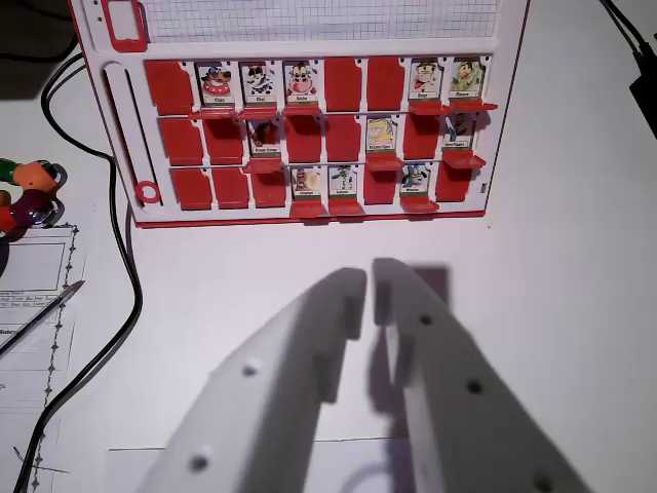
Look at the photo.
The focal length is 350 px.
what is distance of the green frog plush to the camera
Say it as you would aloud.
green frog plush not visible
How far does the camera sit from the open picture card at pixel [343, 181]? Say it as you would aloud.
thirty-one centimetres
Looking at this photo, what's the depth of the red game board at pixel [308, 113]? Say it as you would aloud.
twenty-seven centimetres
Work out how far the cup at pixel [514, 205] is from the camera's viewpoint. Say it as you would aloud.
cup not found
Find the white table and give the pixel.
[554, 298]
Give the pixel coordinates of a pen.
[41, 313]
